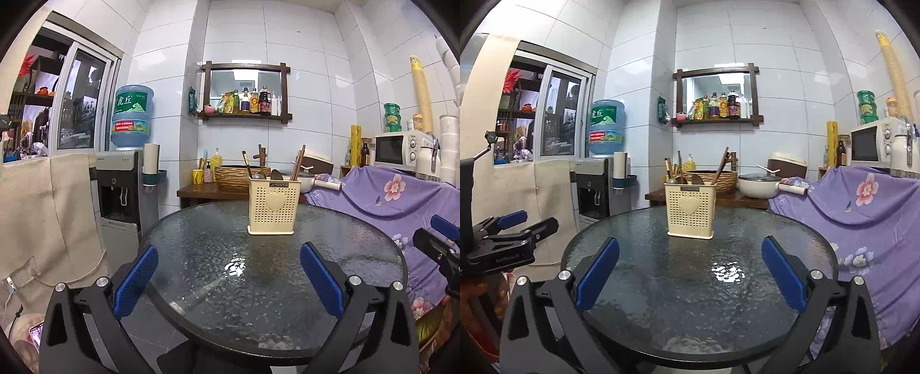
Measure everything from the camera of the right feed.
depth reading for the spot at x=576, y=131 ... 111.6 centimeters
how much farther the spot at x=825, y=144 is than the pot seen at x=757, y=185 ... 18.6 centimeters
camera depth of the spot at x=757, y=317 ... 19.6 centimeters
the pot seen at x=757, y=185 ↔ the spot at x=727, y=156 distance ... 51.4 centimeters
